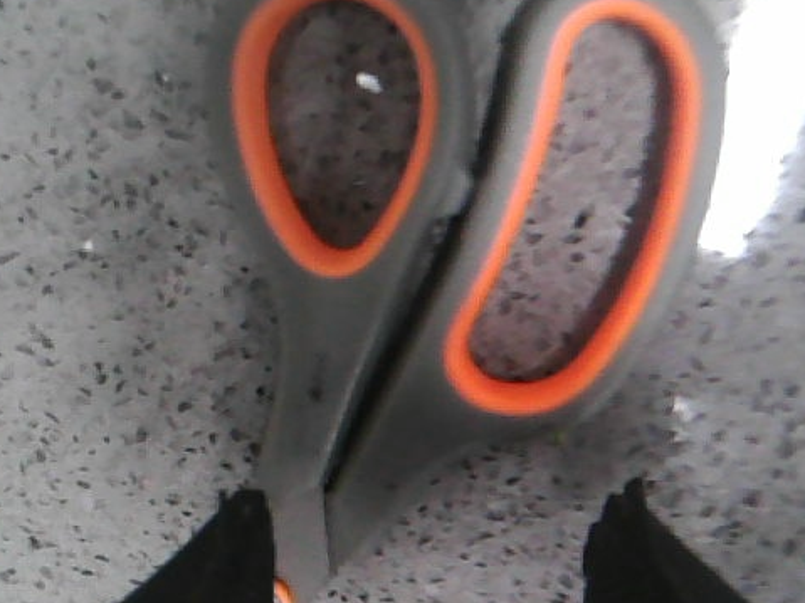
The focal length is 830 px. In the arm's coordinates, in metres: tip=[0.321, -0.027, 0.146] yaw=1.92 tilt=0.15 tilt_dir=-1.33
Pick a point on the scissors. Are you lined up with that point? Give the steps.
Scissors: pixel (384, 388)
Going straight down, the gripper lands at: (451, 469)
Error right in the image ≈ -0.012 m
Error up in the image ≈ 0.013 m
Image right, in the arm's axes = (cos(yaw), sin(yaw)) = (cos(1.92), sin(1.92)) = (-0.342, 0.940)
Image up, in the arm's axes = (-sin(yaw), cos(yaw)) = (-0.940, -0.342)
Move = error right × image right + error up × image up = -0.012 × (-0.342, 0.940) + 0.013 × (-0.940, -0.342) = (-0.008, -0.016) m
Goal = tip + move = (0.321, -0.027) + (-0.008, -0.016) = (0.313, -0.043) m
Length of the move = √((-0.008)² + (-0.016)²) = 0.018 m
Lined up (within 0.02 m)? 0.018 < 0.02, so yes
